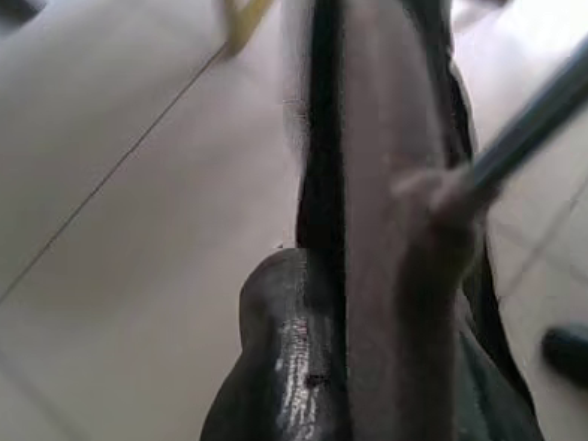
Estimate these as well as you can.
From the lens, the spot at pixel (12, 2) is about 100 centimetres away.
Measured from the camera, the spot at pixel (111, 174) is 91 centimetres away.
The segment joining the spot at pixel (567, 326) and the spot at pixel (56, 219) has a length of 74 centimetres.
Seen from the camera, the spot at pixel (567, 326) lies at a depth of 80 centimetres.
The scene depth at the spot at pixel (301, 381) is 6 centimetres.
Seen from the camera, the spot at pixel (32, 207) lies at a depth of 91 centimetres.
The range from the camera to the spot at pixel (56, 219) is 90 centimetres.
Along the camera's viewing axis, the spot at pixel (214, 226) is 86 centimetres out.
